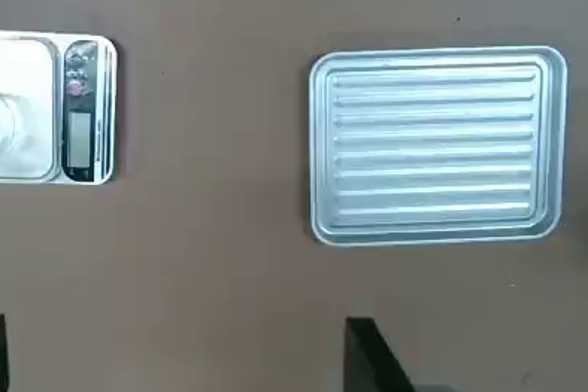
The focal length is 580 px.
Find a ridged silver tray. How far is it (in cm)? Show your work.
Position in the image: (438, 142)
Edges: (310, 150), (562, 142)
Size in pixels = √((562 - 310)² + (150 - 142)²) = 252 px
Actual size ≈ 25.6 cm
Distance = focal length · actual size / size in pixels = 580 · 25.6 / 252 = 58.9 cm
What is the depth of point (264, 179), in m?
0.596
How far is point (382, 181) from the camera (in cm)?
59.5
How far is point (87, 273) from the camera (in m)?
0.608
